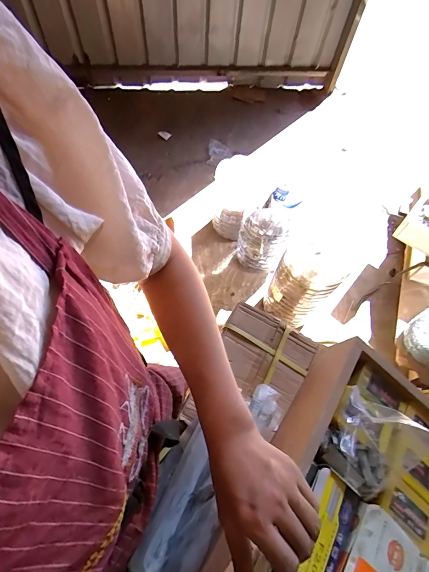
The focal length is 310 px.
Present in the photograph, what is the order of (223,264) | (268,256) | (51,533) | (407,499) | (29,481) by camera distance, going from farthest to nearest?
(223,264)
(268,256)
(407,499)
(51,533)
(29,481)

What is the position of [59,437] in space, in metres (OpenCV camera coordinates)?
(-0.083, 0.081, 0.165)

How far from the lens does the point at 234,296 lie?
4.844 ft

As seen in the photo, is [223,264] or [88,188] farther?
[223,264]

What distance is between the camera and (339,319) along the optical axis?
1453 millimetres

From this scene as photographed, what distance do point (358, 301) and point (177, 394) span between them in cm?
112.5

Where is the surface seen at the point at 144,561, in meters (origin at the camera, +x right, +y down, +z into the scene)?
(-0.108, 0.430, 0.479)

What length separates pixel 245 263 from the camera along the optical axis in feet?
4.829

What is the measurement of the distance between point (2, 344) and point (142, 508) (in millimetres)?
311

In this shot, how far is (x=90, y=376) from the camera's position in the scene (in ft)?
0.616

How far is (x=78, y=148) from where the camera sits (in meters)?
0.206

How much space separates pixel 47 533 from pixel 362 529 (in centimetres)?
37.7

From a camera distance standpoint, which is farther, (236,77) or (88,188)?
(236,77)

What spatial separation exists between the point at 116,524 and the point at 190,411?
0.405 meters

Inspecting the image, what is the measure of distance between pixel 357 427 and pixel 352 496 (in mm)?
89

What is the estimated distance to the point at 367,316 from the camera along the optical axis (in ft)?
4.457

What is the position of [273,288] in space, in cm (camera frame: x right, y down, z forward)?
(23.5, 1.2, 122.2)

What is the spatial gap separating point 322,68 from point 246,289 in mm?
1883

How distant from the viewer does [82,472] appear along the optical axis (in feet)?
0.627

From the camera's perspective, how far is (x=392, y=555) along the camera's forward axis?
37.4 centimetres

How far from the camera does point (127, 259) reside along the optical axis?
25.6 cm

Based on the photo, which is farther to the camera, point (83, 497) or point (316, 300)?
point (316, 300)

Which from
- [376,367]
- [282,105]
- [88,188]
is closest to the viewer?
[88,188]
